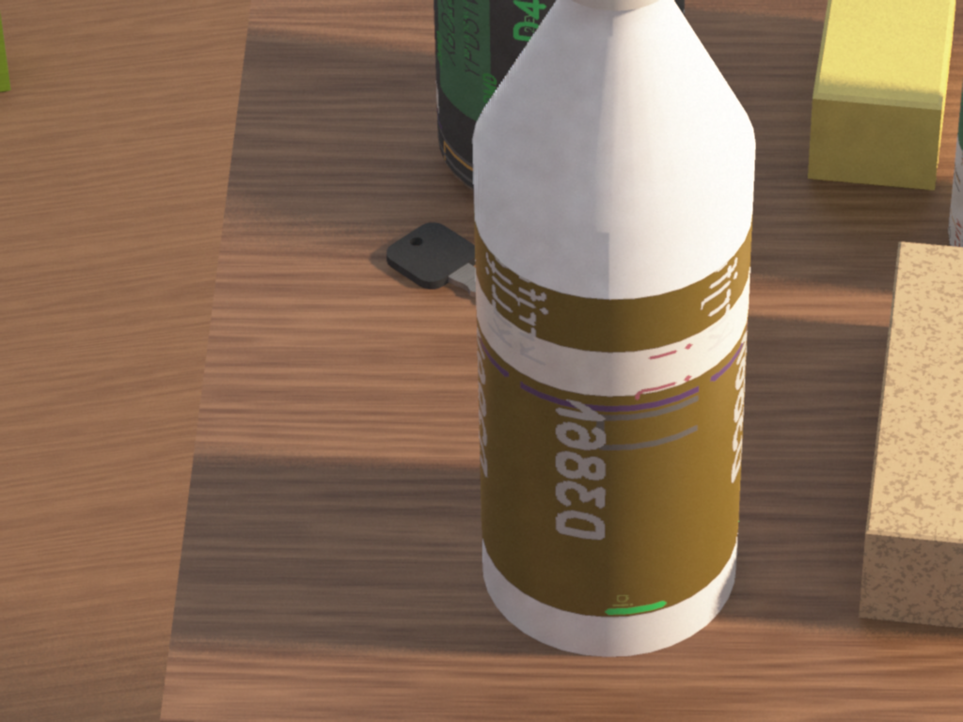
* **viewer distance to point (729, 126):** 83.9 centimetres
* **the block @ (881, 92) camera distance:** 104.7 centimetres
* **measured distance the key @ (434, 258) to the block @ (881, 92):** 14.1 centimetres
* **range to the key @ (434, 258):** 104.1 centimetres
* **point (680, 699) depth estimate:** 91.4 centimetres
